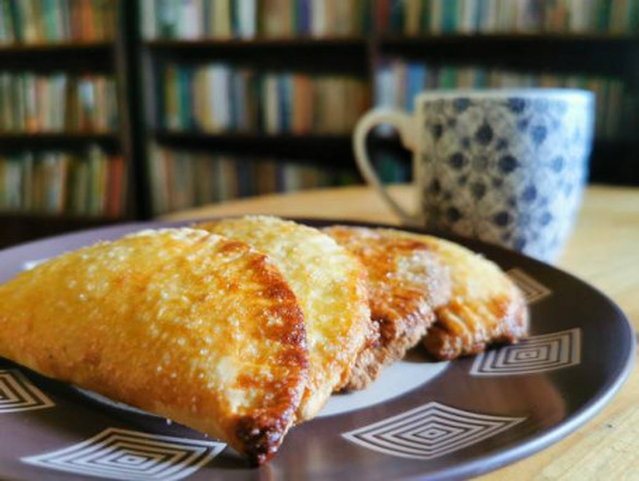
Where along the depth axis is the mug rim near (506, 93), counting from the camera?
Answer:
17.9 inches
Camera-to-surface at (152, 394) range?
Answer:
12.3 inches
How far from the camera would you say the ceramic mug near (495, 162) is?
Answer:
17.9 inches
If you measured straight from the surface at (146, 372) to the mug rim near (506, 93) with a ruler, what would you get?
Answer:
9.1 inches
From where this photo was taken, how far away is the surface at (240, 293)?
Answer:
12.8 inches
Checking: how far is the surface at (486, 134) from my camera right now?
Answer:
17.9 inches
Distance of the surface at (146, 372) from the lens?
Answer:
12.4 inches
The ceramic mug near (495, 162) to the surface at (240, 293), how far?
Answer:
7.0 inches
